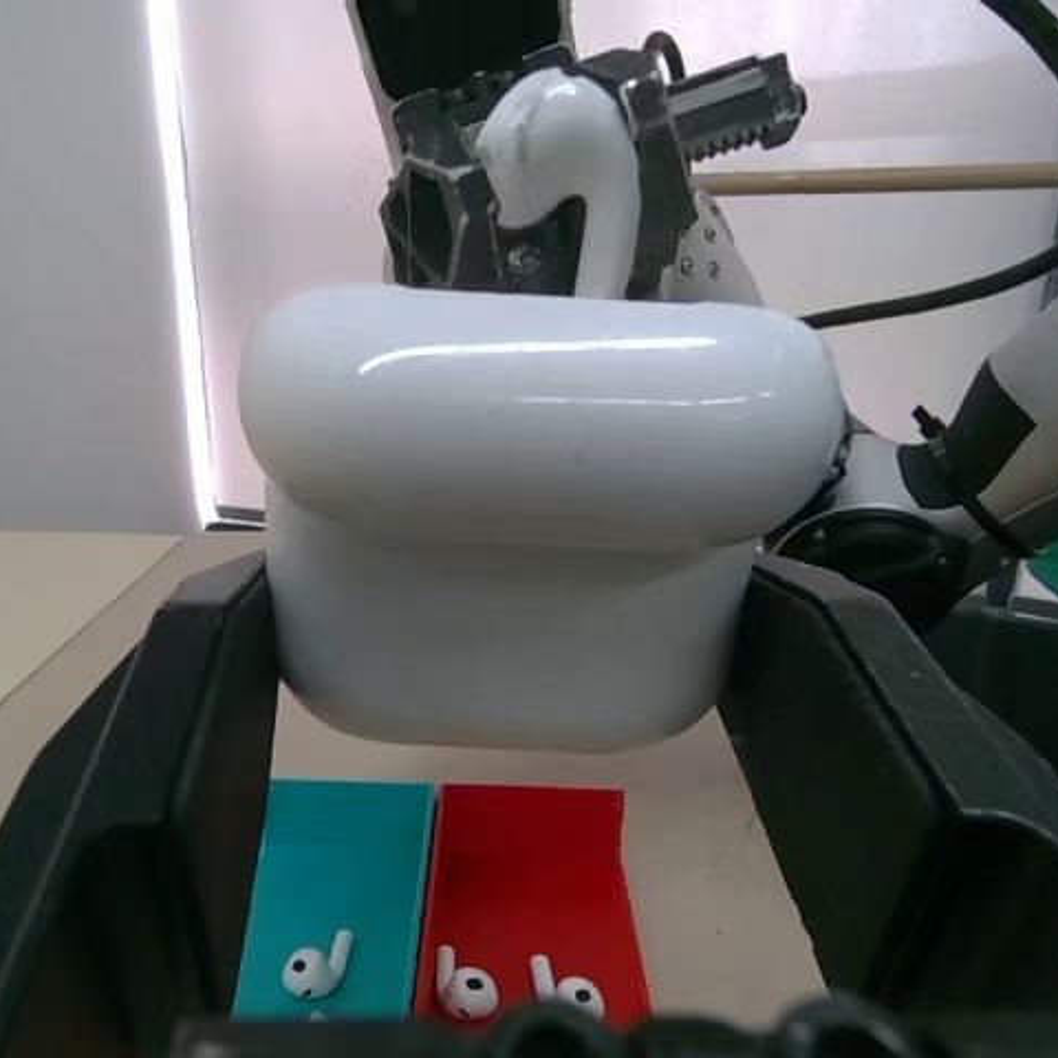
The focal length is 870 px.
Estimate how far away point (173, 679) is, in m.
0.073
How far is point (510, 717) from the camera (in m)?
0.089
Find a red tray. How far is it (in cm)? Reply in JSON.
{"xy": [552, 913], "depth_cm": 30.5}
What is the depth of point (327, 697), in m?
0.094
